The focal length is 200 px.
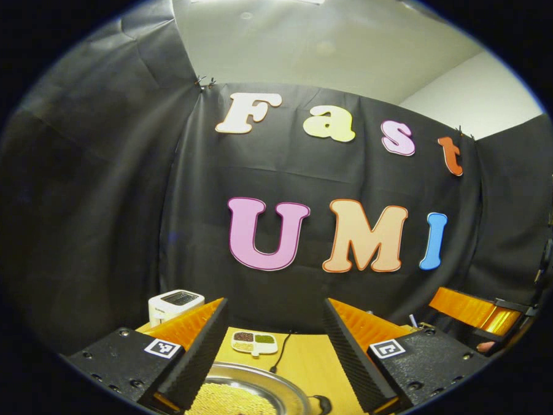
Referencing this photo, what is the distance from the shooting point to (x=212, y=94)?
0.892m

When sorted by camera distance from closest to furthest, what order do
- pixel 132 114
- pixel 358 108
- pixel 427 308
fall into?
pixel 132 114 → pixel 427 308 → pixel 358 108

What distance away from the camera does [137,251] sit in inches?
24.24

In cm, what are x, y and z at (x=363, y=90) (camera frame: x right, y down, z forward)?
(68.5, -106.7, 118.7)

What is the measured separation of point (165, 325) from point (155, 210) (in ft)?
2.533

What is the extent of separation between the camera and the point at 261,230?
729 mm

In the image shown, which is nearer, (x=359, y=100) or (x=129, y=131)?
(x=129, y=131)

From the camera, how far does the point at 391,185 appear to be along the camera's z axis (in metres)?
0.701

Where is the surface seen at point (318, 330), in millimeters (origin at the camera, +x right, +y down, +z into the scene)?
(167, 549, 619)

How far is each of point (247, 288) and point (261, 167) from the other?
0.543 m

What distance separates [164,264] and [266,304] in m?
0.469

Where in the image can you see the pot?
(286, 390)

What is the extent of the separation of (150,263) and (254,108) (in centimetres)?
93.1

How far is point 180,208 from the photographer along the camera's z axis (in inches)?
29.73

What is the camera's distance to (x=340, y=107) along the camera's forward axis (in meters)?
0.807

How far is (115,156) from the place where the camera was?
0.466 m

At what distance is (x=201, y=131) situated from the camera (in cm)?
83.1

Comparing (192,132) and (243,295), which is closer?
(243,295)
